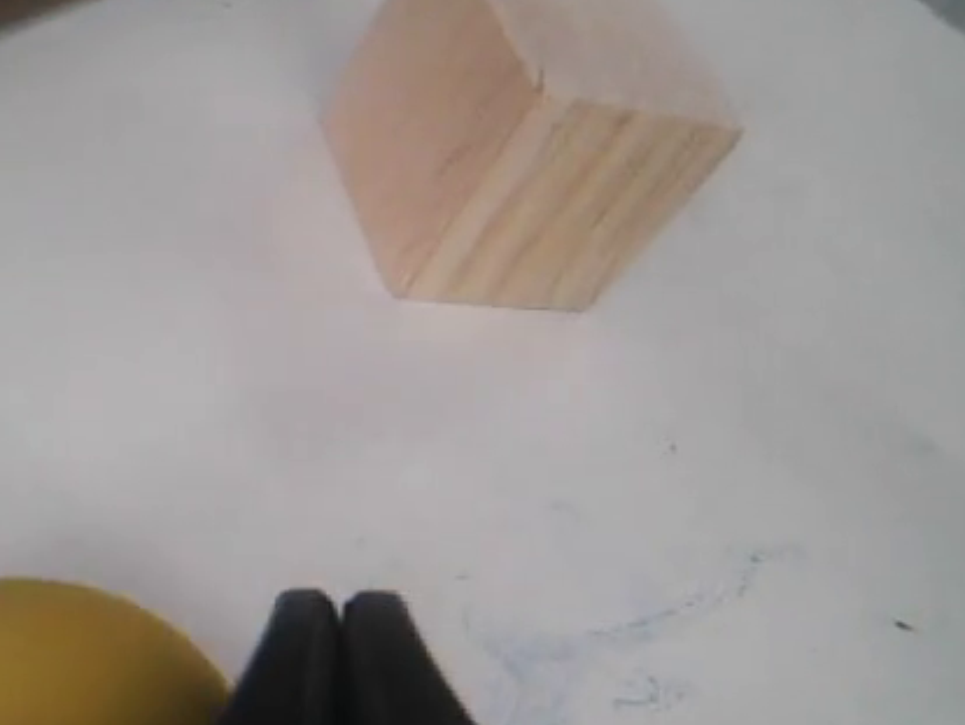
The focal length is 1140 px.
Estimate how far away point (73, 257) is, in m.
0.221
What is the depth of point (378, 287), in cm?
25.3
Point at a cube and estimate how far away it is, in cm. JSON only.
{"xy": [525, 117], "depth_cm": 21.8}
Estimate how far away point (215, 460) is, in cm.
20.1
